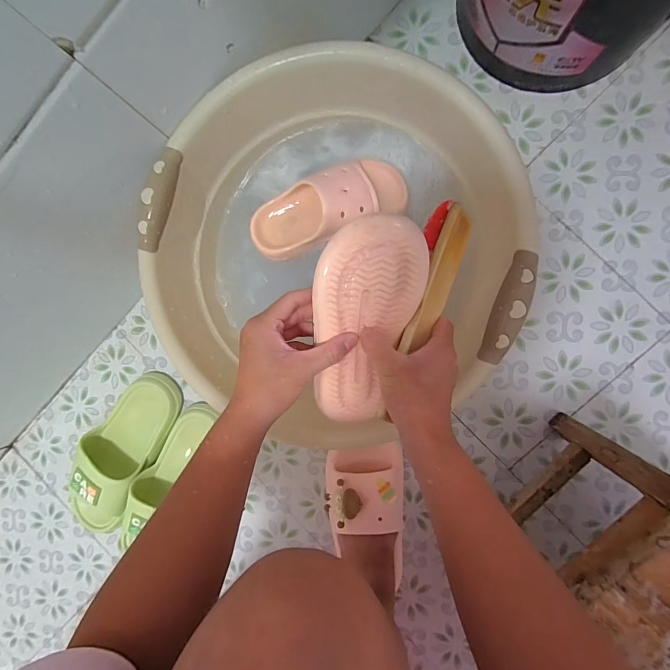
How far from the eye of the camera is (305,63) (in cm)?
39.1

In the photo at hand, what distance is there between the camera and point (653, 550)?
288mm

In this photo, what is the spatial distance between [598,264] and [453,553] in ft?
1.548

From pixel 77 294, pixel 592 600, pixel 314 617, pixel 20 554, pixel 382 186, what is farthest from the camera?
pixel 20 554

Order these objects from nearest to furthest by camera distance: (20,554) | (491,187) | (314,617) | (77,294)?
(314,617)
(491,187)
(77,294)
(20,554)

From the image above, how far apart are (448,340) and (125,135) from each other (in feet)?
1.238

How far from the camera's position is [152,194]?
397 millimetres

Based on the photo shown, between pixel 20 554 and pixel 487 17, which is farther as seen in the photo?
pixel 20 554

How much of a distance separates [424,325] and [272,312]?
13.9 cm

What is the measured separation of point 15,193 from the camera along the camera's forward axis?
0.325m

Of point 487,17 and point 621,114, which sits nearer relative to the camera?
point 487,17

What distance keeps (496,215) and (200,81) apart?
34.4cm

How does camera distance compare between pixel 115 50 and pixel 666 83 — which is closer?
pixel 115 50

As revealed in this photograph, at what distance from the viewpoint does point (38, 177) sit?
0.330 metres

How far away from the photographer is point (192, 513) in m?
0.271

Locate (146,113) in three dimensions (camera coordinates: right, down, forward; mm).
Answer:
(-189, -222, 362)

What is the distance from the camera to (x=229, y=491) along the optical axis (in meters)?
0.285

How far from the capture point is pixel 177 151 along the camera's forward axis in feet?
1.318

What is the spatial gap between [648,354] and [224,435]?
1.921ft

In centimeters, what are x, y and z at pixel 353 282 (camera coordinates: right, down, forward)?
(1.6, -4.4, 30.0)

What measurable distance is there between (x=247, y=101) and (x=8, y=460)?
2.455 feet

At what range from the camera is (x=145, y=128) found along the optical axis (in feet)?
1.234

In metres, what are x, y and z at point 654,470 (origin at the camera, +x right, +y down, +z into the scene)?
(0.298, 0.126, 0.337)
